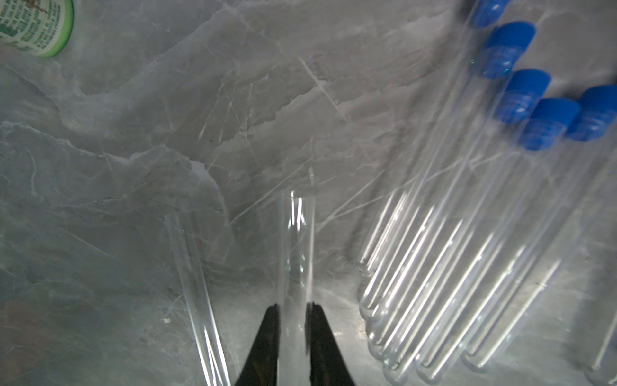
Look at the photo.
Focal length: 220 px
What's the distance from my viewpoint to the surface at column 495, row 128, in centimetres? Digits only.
11.4
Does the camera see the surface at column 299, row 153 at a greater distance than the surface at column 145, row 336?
no
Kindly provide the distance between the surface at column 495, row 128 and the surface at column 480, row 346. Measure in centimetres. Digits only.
11.2
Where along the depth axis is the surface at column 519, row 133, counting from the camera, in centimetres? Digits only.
11.1
